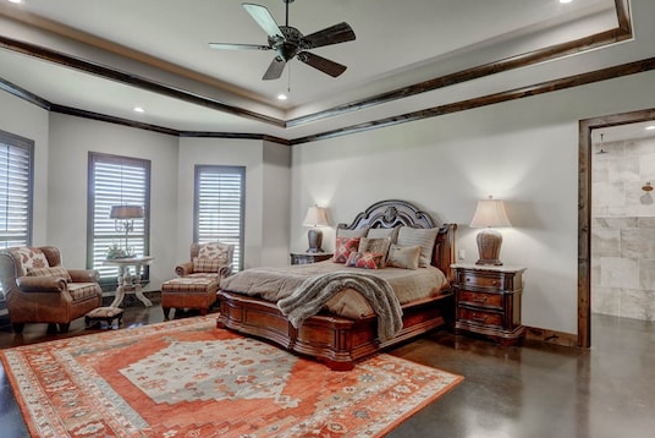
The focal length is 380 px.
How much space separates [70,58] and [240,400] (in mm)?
3814

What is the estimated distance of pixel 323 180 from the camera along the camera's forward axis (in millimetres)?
6716

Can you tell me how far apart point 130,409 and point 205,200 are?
4.61 meters

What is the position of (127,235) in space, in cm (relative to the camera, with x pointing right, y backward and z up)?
(-314, -600, -26)

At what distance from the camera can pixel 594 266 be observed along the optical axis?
5825mm

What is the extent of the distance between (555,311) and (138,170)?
20.8 ft

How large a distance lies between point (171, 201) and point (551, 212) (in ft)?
19.1

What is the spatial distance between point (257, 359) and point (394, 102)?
11.8ft

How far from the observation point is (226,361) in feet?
11.4

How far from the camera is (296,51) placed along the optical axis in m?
3.19

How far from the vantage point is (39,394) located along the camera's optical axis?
2.78 meters

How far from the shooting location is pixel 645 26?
2.99m

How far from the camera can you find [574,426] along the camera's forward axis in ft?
7.65

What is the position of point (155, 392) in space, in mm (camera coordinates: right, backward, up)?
(-1286, -2832, -1297)

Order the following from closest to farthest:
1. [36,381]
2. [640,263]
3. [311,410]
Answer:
[311,410] < [36,381] < [640,263]

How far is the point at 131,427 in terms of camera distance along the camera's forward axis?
7.60 ft

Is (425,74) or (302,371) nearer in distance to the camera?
(302,371)

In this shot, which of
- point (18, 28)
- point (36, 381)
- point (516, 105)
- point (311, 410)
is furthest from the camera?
point (516, 105)

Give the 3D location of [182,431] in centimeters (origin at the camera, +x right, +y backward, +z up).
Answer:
(-87, -228, -128)

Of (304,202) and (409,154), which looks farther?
(304,202)

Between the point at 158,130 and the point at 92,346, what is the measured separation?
3839 mm

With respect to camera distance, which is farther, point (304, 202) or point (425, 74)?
point (304, 202)

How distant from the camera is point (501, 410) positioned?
8.36 feet
